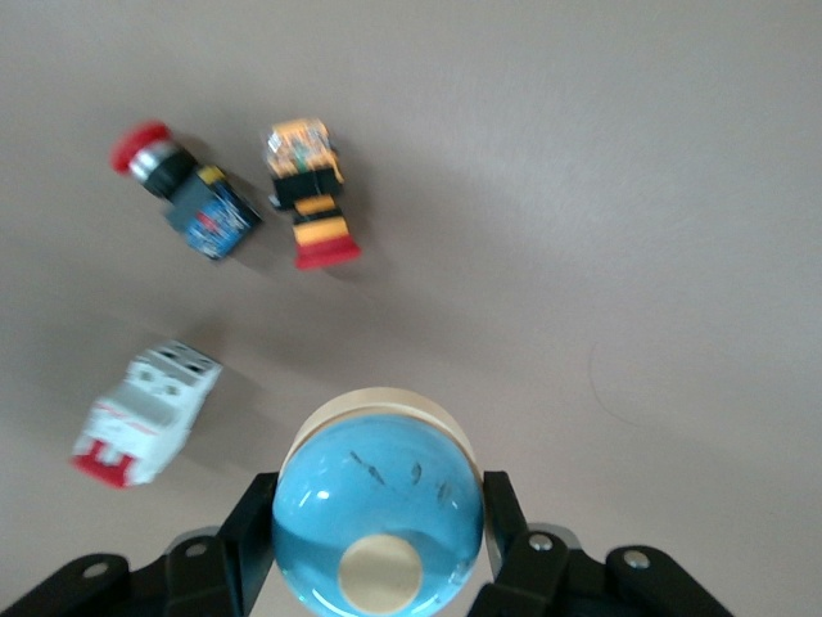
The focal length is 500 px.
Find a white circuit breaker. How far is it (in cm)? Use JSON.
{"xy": [138, 424], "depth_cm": 27.0}
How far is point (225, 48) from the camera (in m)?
0.274
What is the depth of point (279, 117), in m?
0.282
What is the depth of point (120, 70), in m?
0.280
